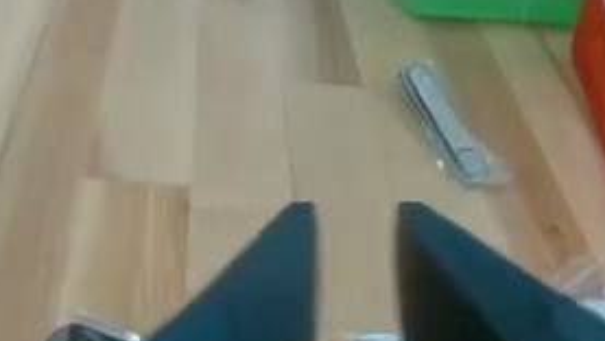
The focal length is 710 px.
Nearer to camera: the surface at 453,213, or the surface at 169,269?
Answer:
the surface at 169,269
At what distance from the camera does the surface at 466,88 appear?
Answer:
approx. 39.7 cm
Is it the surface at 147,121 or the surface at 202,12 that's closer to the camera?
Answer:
the surface at 147,121
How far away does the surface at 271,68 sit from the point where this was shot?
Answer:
approx. 37.6 cm
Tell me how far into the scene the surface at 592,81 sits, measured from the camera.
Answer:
approx. 39.7 cm
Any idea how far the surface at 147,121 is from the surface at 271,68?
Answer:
approx. 7.9 cm
